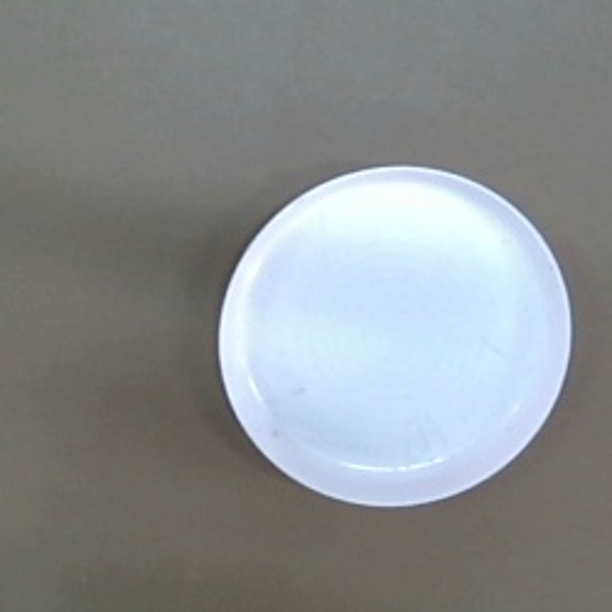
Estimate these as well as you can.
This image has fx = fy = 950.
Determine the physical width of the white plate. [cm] 18
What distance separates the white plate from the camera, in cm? 51
